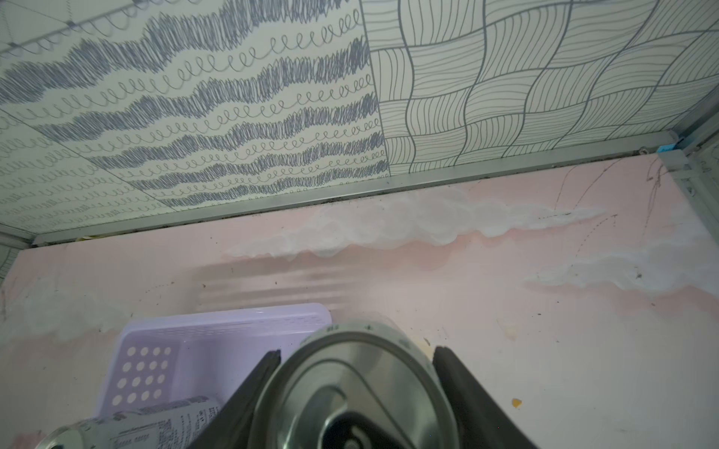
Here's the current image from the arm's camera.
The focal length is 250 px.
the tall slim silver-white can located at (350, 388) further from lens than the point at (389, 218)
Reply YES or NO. NO
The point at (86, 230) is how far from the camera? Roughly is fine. about 51 cm
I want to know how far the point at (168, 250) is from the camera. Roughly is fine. about 43 cm
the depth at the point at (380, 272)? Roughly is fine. about 33 cm
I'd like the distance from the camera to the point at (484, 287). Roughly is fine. about 30 cm
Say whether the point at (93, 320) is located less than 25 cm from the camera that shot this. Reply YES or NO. NO
